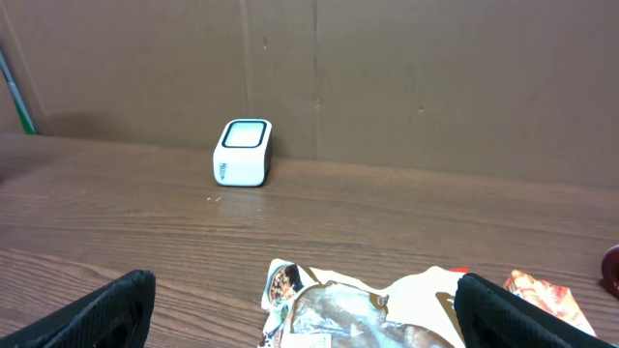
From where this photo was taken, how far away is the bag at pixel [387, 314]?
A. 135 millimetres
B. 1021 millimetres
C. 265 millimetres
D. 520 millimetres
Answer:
C
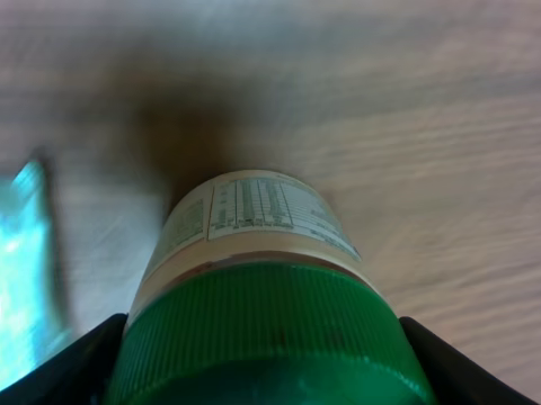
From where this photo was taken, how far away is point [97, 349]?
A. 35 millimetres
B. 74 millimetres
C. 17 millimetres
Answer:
B
